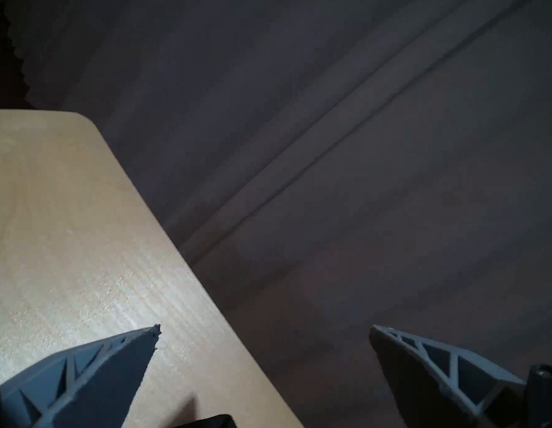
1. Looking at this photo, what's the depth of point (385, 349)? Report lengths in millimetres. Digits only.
94
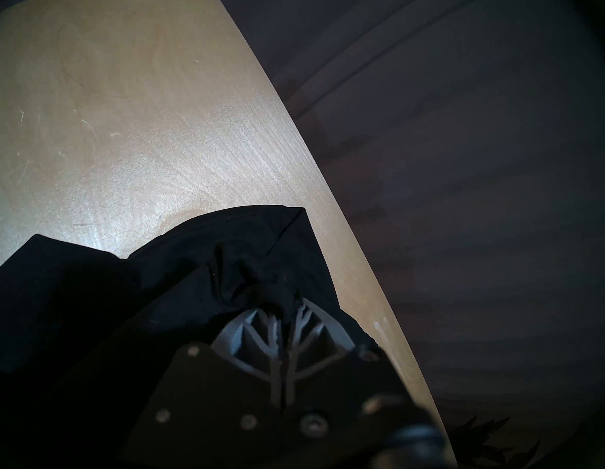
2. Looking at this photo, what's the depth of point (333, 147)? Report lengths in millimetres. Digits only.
873
